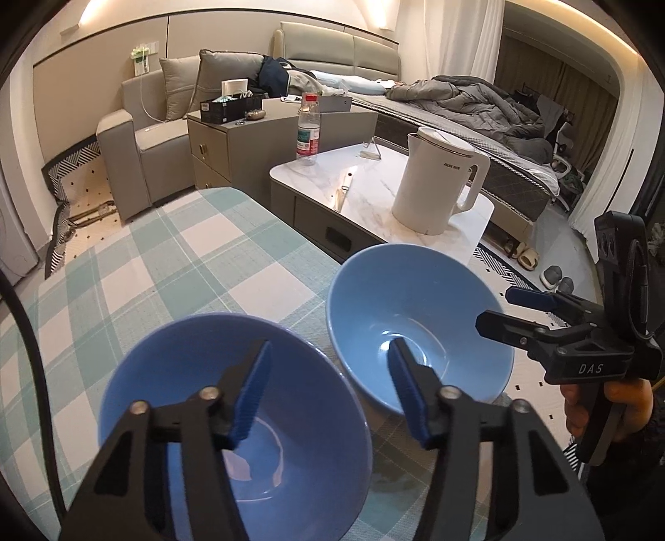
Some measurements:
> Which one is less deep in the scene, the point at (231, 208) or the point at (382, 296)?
the point at (382, 296)
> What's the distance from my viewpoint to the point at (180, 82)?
1.009 m
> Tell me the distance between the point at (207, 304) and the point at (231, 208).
0.195 m
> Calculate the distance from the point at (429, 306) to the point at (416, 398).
0.198 m
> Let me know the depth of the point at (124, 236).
0.322 m
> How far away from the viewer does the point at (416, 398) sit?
0.075 m
